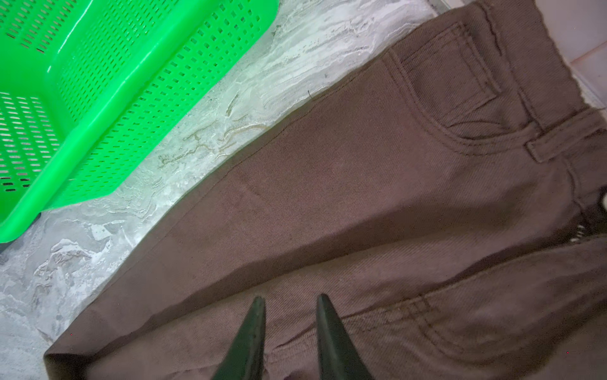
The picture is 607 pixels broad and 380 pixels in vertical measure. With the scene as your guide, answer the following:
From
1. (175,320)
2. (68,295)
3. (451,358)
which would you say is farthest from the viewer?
(68,295)

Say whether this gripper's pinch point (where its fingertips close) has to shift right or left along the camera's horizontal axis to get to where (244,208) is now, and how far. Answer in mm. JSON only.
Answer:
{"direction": "left", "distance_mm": 43}

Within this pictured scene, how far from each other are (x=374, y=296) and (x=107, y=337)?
0.312 m

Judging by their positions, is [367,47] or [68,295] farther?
[68,295]

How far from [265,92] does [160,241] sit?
18.8 centimetres

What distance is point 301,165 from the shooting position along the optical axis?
0.192 metres

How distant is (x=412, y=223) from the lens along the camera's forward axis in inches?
6.12

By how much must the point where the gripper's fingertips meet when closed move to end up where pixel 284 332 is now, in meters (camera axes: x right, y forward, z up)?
(-0.002, 0.069, -0.054)

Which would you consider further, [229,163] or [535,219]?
[229,163]

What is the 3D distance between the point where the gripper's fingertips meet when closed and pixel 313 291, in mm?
74

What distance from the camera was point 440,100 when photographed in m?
0.155

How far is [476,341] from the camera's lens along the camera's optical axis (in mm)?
125

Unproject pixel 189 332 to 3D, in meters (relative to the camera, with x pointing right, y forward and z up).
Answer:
(-0.093, 0.200, -0.129)

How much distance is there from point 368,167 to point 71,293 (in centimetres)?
41.4

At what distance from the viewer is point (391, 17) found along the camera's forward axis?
0.178 meters

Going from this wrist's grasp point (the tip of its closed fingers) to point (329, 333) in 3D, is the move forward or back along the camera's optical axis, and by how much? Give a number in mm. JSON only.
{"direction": "back", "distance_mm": 24}

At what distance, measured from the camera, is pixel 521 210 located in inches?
5.21

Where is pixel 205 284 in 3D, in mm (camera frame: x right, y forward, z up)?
(-88, 223, -96)

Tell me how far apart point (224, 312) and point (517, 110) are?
0.859ft

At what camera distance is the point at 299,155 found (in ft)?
0.629

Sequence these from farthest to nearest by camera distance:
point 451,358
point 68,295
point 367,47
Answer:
1. point 68,295
2. point 367,47
3. point 451,358

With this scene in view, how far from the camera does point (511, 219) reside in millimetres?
132

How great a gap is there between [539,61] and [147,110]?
0.943 ft

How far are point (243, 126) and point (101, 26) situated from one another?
0.233 meters

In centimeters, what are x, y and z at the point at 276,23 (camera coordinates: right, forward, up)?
(-1.2, 20.6, 14.8)

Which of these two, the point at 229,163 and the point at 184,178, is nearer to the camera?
the point at 229,163

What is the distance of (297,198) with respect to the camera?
193 millimetres
